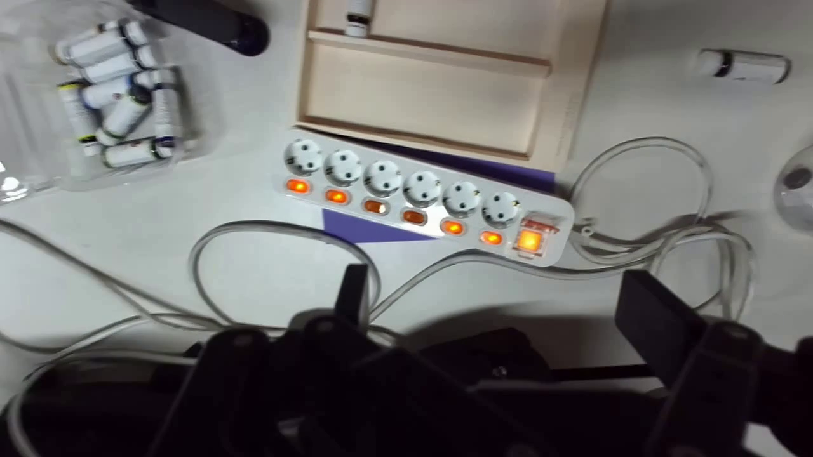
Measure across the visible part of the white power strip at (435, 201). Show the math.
Real size ≈ 30.6 cm
Edge pixels: (280, 160), (567, 237)
Size in pixels = √((567 - 280)² + (237 - 160)²) = 297 px
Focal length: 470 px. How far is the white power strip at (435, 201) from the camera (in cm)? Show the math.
Depth = focal length · real size / size in pixels = 470 · 30.6 / 297 = 48.4 cm
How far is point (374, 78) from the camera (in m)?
0.487
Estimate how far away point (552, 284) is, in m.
0.534
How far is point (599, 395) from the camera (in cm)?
9.6
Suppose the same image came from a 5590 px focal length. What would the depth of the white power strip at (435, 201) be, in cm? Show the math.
Depth = focal length · real size / size in pixels = 5590 · 30.6 / 297 = 575.9 cm
